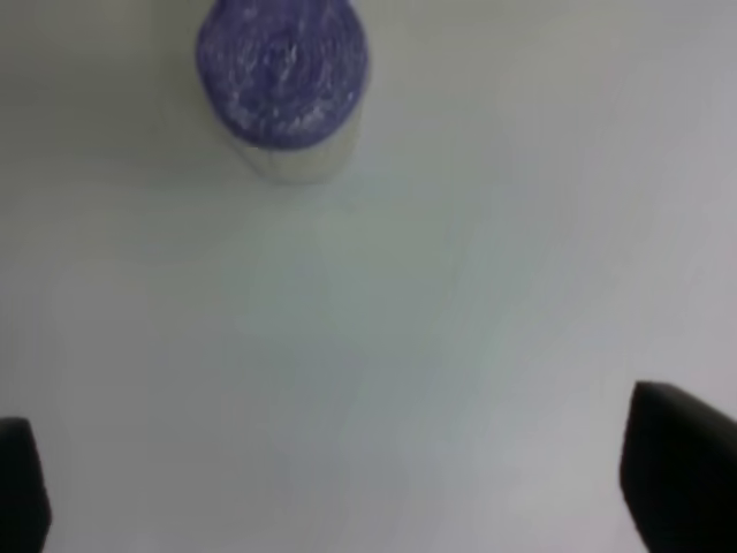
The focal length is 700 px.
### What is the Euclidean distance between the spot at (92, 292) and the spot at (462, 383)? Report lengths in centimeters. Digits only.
20.0

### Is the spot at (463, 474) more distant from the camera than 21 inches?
no

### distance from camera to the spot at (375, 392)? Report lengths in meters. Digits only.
0.379

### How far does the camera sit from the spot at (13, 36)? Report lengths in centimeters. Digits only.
36.3

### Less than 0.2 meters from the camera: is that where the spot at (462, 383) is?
no

